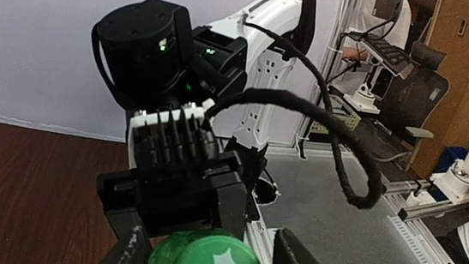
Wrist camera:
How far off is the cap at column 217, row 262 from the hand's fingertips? 1.3 centimetres.
